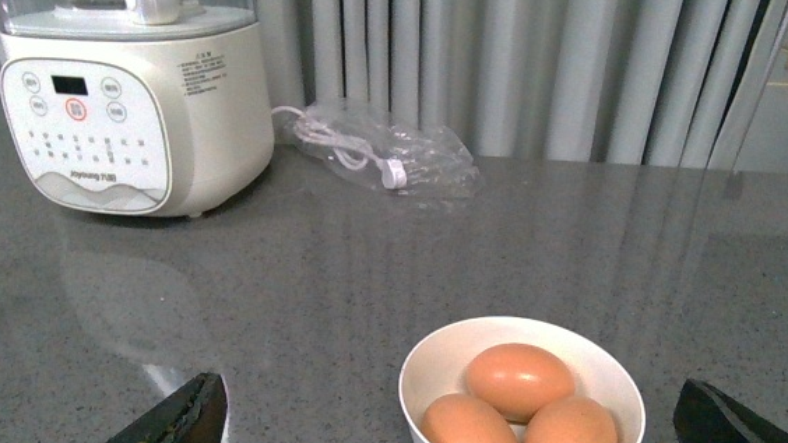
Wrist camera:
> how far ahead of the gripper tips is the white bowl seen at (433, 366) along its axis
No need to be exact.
~16 cm.
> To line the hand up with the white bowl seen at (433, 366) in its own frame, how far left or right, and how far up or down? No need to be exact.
1 cm right, then 13 cm down.
